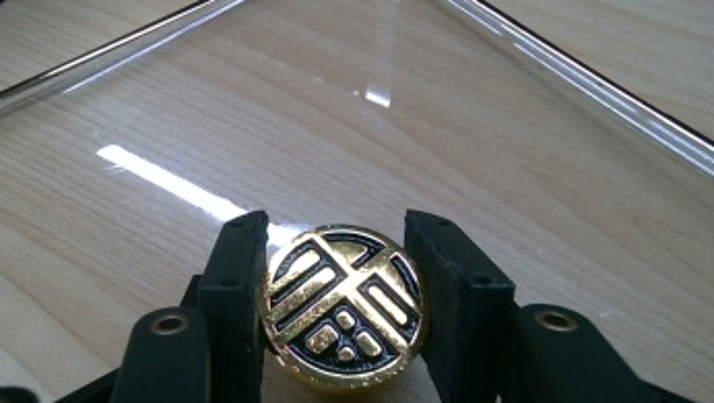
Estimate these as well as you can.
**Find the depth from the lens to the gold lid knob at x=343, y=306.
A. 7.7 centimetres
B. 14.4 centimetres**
A. 7.7 centimetres

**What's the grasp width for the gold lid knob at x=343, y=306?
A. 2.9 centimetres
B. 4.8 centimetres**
A. 2.9 centimetres

